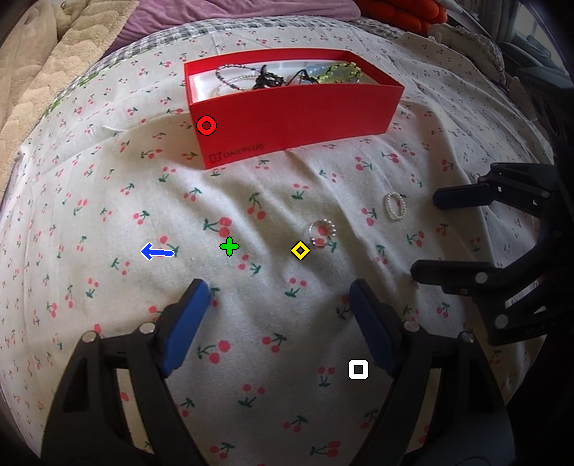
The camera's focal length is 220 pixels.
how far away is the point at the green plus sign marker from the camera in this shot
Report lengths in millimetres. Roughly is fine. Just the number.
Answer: 126
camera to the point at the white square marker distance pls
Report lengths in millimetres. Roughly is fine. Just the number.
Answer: 92
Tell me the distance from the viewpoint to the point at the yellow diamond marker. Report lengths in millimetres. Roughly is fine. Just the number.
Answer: 128
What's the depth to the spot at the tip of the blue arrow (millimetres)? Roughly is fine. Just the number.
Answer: 118
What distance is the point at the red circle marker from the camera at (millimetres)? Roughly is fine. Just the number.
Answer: 124
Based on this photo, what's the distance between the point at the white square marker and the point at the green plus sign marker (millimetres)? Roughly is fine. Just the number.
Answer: 100
